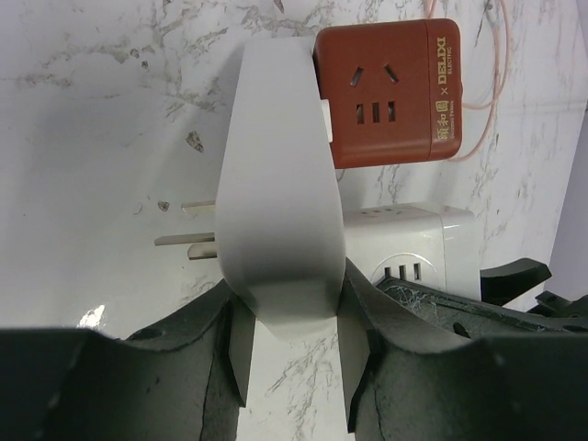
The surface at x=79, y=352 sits 3.4 cm from the camera.
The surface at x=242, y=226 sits 9.2 cm from the camera.
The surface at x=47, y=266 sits 13.7 cm from the camera.
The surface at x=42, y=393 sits 3.0 cm from the camera.
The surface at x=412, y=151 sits 14.7 cm from the camera.
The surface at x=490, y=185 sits 42.9 cm from the camera.
